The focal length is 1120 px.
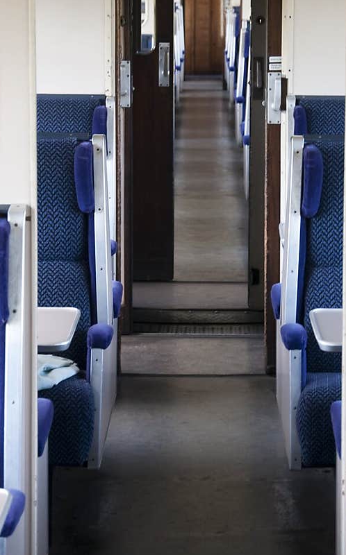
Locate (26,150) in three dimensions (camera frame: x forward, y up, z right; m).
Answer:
(2.40, 0.27, -0.31)

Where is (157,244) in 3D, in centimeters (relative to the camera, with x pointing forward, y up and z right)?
(621, 18, -9)

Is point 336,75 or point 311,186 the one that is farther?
point 336,75

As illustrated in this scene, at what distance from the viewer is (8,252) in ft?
7.61

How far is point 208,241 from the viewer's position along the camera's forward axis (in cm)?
765

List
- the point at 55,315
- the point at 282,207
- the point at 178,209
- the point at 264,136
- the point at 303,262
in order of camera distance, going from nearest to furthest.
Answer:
the point at 55,315 → the point at 303,262 → the point at 282,207 → the point at 264,136 → the point at 178,209

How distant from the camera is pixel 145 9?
20.2ft

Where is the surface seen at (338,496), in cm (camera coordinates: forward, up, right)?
(299, -58, 44)

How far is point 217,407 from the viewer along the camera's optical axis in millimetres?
4488

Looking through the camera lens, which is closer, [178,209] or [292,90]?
[292,90]

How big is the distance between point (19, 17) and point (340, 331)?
3.88 ft

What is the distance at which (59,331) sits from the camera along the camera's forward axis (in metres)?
2.94

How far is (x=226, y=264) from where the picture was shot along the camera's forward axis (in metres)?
6.89

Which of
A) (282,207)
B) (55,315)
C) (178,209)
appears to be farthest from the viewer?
(178,209)

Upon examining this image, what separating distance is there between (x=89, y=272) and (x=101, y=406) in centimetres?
46

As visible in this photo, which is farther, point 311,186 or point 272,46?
point 272,46

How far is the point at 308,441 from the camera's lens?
3691 mm

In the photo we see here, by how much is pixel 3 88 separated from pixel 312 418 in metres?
1.70

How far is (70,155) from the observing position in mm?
3664

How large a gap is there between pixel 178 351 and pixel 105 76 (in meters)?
1.31

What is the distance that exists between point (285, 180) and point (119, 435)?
120 centimetres

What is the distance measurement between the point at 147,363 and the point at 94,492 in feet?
4.67

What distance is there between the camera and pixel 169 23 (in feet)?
19.4
